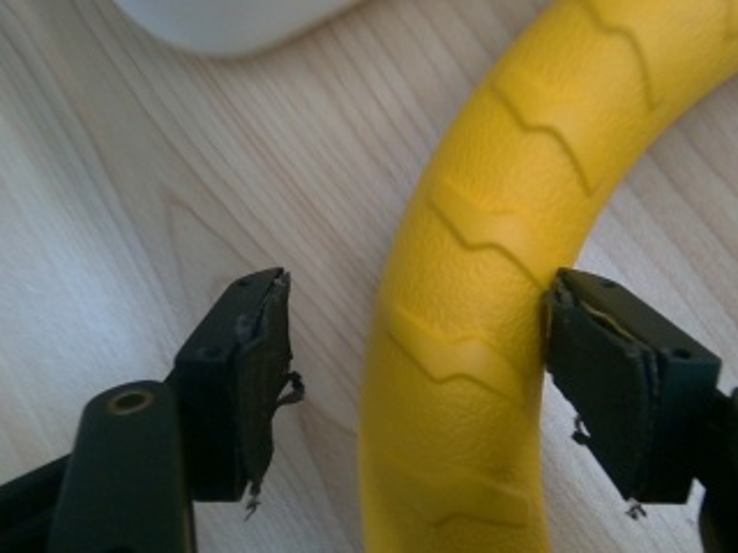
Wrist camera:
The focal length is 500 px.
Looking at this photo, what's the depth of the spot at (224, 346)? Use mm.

Approximately 73 millimetres

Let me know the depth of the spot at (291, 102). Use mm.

Approximately 148 millimetres

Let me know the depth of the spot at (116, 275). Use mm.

Approximately 146 millimetres

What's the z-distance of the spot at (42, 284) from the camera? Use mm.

Approximately 147 millimetres

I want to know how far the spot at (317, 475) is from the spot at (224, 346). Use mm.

Approximately 79 millimetres

